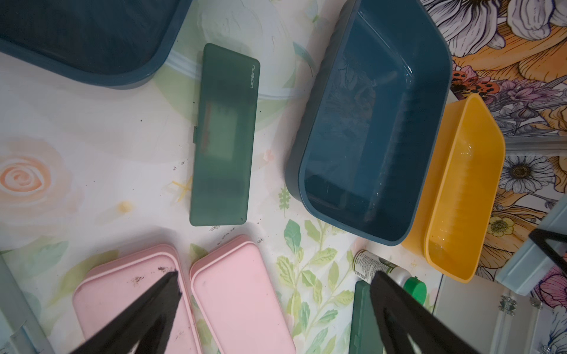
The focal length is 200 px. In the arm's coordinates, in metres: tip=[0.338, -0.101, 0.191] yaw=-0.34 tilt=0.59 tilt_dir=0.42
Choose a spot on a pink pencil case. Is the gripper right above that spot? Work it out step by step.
Pink pencil case: pixel (233, 291)
Where the gripper would land: (220, 206)
Offset right in the image ≈ 0.011 m
Offset up in the image ≈ -0.098 m
Image right, in the arm's axes = (cos(yaw), sin(yaw)) = (cos(-0.34), sin(-0.34)) = (0.943, -0.333)
Image up, in the arm's axes = (-sin(yaw), cos(yaw)) = (0.333, 0.943)
Move = offset right × image right + offset up × image up = 0.011 × (0.943, -0.333) + (-0.098) × (0.333, 0.943) = (-0.022, -0.096) m
Goal = tip + move = (0.338, -0.101) + (-0.022, -0.096) = (0.316, -0.197) m
Length of the move = √((-0.022)² + (-0.096)²) = 0.098 m
Lined up (within 0.02 m)? 0.098 ≥ 0.02, so no
